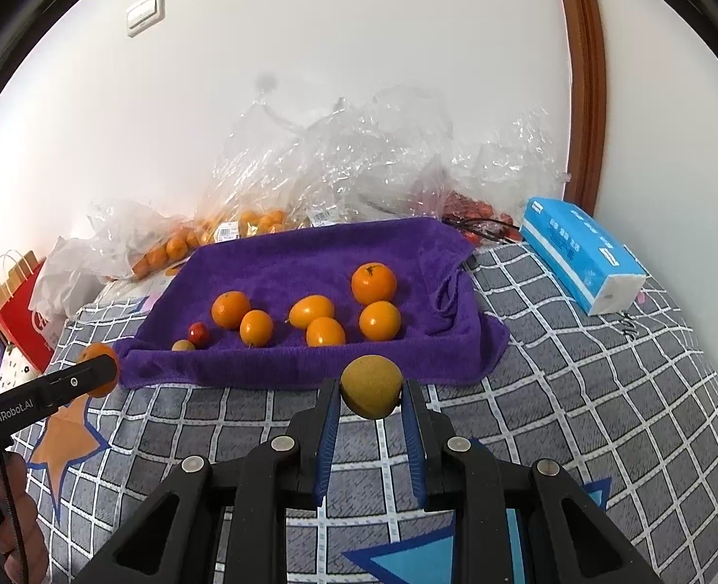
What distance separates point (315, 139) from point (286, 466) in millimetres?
440

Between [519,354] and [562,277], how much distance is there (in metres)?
0.126

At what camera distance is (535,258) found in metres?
0.297

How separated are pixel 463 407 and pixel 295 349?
129mm

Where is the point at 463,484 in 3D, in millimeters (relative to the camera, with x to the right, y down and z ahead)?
(26, 48, 59)

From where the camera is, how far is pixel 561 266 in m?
0.266

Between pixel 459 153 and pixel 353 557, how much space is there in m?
0.523

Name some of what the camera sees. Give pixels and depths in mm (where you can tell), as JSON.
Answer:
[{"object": "red paper bag", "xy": [23, 302]}, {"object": "purple towel", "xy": [317, 259], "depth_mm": 366}, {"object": "small yellow-green fruit", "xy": [371, 387], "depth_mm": 110}, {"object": "blue tissue pack", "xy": [583, 254], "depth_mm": 230}, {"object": "checked grey bedspread", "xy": [583, 370], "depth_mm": 182}]

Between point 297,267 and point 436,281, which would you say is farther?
point 297,267

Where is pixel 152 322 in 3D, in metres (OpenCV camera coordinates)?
(-0.226, 0.029, 0.267)

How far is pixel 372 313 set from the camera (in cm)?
24.0

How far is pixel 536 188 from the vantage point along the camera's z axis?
409 millimetres

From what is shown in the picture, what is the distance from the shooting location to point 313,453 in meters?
0.071

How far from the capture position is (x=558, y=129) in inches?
16.37

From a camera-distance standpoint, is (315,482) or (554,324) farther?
(554,324)

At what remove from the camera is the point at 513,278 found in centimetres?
29.3

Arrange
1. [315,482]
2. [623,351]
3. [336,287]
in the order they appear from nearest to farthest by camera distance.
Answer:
1. [315,482]
2. [623,351]
3. [336,287]

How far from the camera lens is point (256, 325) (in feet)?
0.815
